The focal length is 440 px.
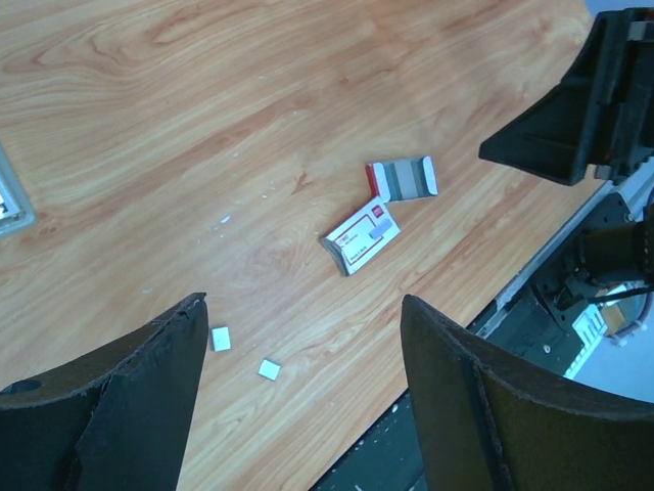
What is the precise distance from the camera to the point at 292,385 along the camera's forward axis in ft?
1.148

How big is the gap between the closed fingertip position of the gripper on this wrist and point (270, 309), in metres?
0.207

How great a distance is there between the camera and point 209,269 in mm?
333

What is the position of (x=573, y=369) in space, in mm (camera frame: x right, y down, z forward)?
(268, 135, 488)

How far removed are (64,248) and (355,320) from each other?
9.08 inches

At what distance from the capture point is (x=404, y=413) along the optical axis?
15.33 inches

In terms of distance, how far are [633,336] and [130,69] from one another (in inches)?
23.88

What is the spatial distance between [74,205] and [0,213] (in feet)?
0.169

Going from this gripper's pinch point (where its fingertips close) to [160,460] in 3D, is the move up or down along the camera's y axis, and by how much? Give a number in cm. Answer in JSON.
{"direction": "down", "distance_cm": 3.0}

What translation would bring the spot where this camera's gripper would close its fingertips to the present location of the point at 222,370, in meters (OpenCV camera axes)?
(-0.071, 0.075, 0.178)

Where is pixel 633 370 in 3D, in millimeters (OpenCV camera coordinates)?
(362, 148, 533)

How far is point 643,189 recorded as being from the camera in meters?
0.599

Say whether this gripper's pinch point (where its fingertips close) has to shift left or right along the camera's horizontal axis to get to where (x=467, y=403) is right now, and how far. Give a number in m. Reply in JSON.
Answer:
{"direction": "right", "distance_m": 0.036}

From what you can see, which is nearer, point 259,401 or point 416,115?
point 259,401

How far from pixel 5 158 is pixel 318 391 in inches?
11.03

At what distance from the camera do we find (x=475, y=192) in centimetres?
46.6

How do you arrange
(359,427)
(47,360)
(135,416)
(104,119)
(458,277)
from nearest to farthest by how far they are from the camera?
(135,416)
(47,360)
(104,119)
(359,427)
(458,277)

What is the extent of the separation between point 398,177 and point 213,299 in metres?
0.205

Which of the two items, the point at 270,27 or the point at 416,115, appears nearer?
the point at 270,27

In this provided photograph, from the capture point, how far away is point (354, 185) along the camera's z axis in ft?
1.317

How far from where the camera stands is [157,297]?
1.030ft

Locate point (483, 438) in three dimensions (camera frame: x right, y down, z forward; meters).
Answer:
(0.029, 0.035, 0.081)

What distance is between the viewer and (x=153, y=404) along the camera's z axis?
3.65 inches

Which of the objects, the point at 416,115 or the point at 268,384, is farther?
the point at 416,115

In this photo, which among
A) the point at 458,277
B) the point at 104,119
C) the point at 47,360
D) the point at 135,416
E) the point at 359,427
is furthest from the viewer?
the point at 458,277

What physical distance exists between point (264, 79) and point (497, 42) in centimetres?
29.9

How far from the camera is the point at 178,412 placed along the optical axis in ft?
0.364
